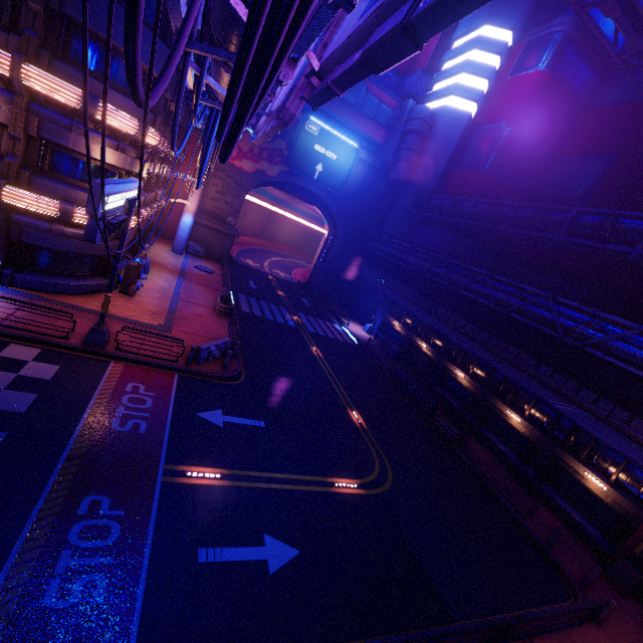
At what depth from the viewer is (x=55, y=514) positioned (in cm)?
776

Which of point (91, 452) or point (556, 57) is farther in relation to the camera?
point (556, 57)

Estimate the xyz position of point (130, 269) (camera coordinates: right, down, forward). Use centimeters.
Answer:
(-1135, -307, 1906)

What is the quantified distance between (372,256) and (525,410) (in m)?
26.6

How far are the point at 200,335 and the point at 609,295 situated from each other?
36110 mm

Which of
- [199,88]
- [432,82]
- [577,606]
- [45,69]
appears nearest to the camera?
[199,88]

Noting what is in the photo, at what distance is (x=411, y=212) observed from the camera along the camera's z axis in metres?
41.2

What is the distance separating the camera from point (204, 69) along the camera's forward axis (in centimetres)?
760

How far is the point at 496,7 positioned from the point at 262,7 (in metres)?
50.6

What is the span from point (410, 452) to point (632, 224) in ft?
64.6

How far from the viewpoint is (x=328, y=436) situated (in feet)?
50.8

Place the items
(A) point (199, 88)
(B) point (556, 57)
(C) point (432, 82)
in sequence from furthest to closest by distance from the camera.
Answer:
(C) point (432, 82)
(B) point (556, 57)
(A) point (199, 88)

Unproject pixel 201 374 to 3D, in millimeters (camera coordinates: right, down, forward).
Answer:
(-5794, 2546, 15516)

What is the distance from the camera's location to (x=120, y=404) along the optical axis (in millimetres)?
11781

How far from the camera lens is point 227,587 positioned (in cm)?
790

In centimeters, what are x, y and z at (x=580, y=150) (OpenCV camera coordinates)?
(2741, -1815, 3406)

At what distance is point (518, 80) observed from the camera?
33.8 meters

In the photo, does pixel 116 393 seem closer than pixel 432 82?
Yes

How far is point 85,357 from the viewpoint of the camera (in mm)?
13328

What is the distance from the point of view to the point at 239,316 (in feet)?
82.0

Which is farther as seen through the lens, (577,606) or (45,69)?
(45,69)

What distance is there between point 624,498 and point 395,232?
33.9 metres

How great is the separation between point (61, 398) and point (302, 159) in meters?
33.7
